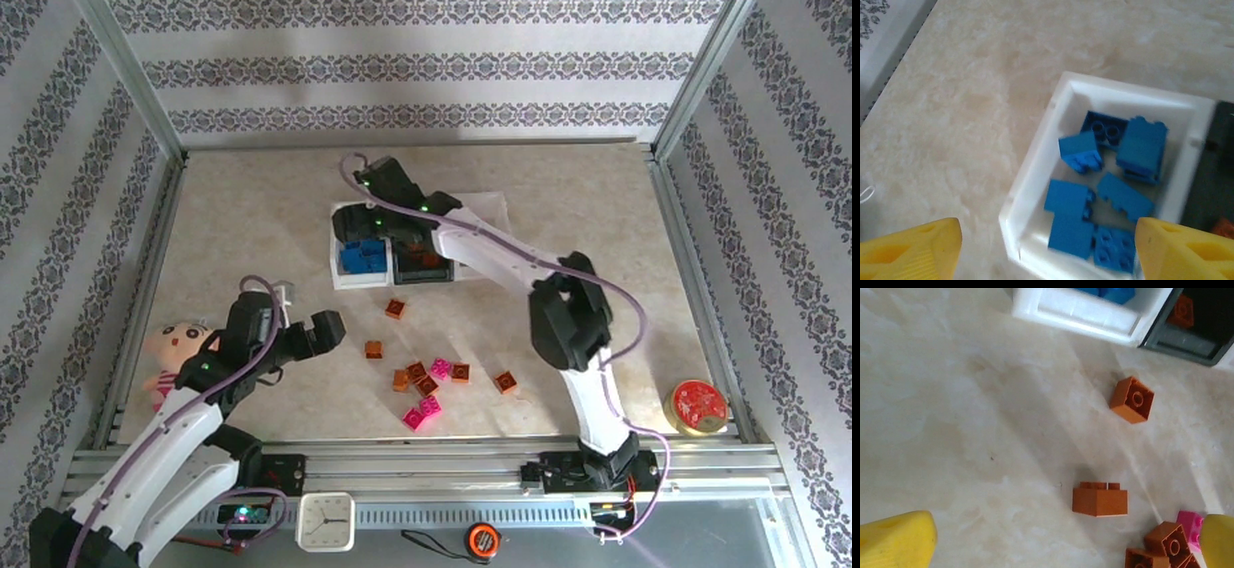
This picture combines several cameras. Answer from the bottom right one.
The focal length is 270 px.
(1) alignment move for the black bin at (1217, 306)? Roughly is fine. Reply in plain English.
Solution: Getting the TCP in line with the black bin at (1217, 306) takes 17 centimeters right and 6 centimeters up.
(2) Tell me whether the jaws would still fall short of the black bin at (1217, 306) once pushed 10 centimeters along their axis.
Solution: yes
